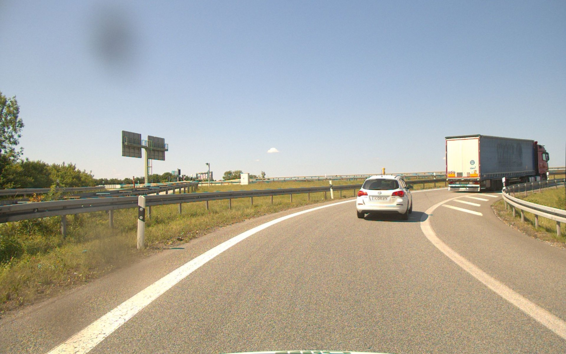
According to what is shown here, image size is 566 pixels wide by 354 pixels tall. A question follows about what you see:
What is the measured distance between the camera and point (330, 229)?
45.4 ft

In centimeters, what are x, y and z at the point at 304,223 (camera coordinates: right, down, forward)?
(53, 150, 1528)

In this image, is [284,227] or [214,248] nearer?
[214,248]

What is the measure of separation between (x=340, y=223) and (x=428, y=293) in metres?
9.07

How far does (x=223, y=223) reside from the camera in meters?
14.6

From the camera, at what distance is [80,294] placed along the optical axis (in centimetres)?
611

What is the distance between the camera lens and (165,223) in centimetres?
1394

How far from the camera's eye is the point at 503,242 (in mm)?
11597

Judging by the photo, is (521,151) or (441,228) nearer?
(441,228)

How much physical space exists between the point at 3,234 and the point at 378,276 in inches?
292

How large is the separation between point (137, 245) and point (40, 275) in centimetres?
282

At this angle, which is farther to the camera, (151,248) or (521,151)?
(521,151)

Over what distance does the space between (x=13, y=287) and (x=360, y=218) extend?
11792 mm

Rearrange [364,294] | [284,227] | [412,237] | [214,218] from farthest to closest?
[214,218], [284,227], [412,237], [364,294]

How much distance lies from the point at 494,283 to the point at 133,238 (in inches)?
274

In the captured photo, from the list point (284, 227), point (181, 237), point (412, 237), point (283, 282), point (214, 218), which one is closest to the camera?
point (283, 282)

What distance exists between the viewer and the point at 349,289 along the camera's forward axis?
6688 mm

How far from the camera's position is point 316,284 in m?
6.87

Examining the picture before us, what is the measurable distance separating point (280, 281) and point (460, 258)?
13.6 feet

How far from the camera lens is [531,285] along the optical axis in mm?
7089

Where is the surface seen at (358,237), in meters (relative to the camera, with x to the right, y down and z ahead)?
(1.82, 1.55, 12.29)

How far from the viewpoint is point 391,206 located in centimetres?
1551

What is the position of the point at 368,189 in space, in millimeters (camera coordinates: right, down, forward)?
(2672, 491, 15751)
